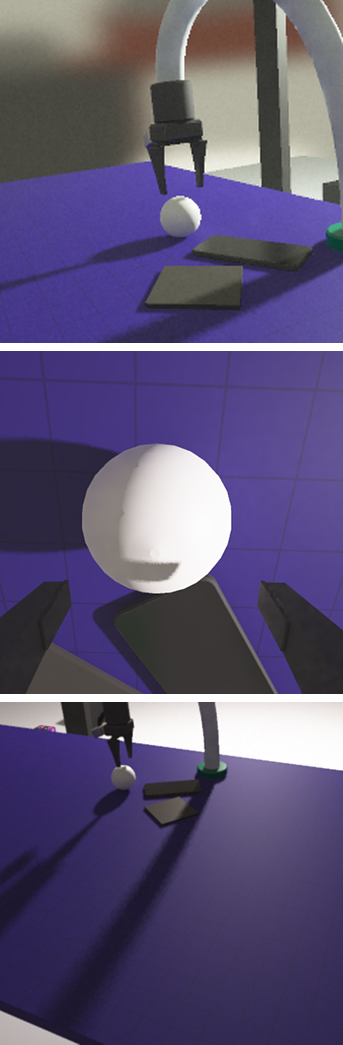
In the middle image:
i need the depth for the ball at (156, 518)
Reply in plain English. Measured from the camera, the ball at (156, 518) is 90 mm away.
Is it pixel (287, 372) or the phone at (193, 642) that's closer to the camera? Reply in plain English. Of pixel (287, 372) and the phone at (193, 642), nearest the camera position is pixel (287, 372).
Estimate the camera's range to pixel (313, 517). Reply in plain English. Measured from the camera, pixel (313, 517) is 163 mm away.
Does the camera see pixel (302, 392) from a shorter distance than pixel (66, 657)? yes
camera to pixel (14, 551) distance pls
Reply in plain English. Pixel (14, 551) appears at a camera distance of 165 mm.
